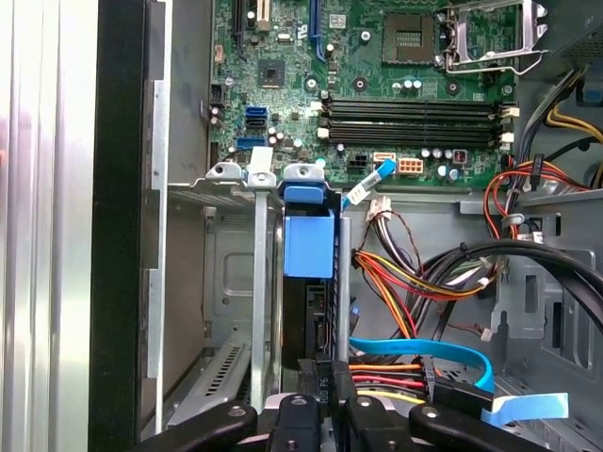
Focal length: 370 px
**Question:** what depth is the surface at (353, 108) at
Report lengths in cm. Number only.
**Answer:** 29.4

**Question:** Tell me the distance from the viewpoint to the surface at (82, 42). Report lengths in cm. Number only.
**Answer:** 31.7

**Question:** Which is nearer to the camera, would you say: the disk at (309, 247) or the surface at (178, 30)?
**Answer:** disk at (309, 247)

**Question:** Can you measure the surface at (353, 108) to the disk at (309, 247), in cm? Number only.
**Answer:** 17.3

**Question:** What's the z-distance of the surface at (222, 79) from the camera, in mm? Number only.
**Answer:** 300

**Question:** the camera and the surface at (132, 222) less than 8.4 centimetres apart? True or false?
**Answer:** false

